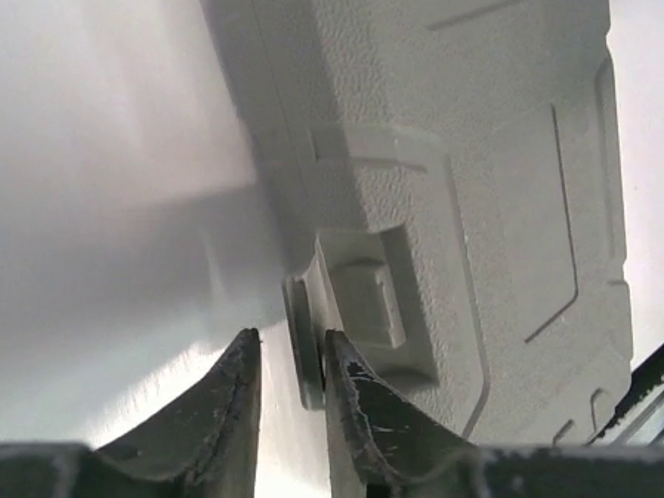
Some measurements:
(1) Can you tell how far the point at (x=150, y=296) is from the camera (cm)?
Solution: I'd say 14.4 centimeters.
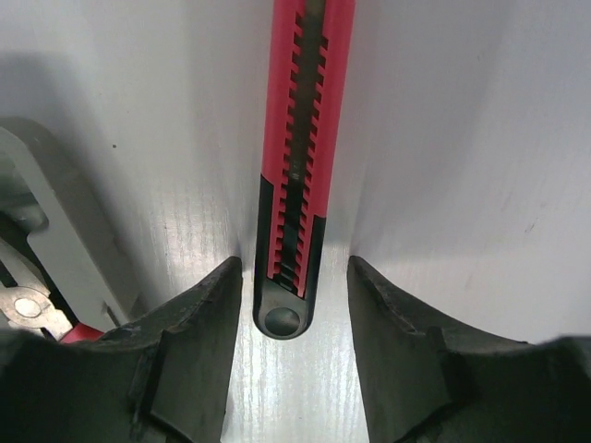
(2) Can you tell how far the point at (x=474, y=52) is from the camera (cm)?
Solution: I'd say 11.5 centimeters.
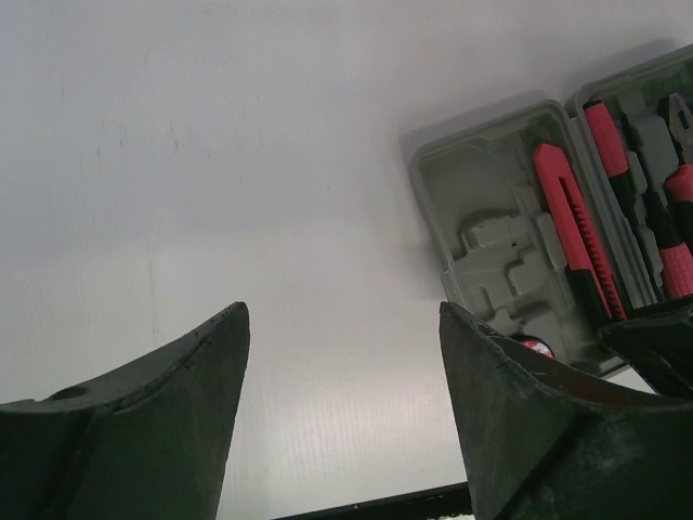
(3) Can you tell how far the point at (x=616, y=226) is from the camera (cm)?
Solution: I'd say 30.2 centimeters.
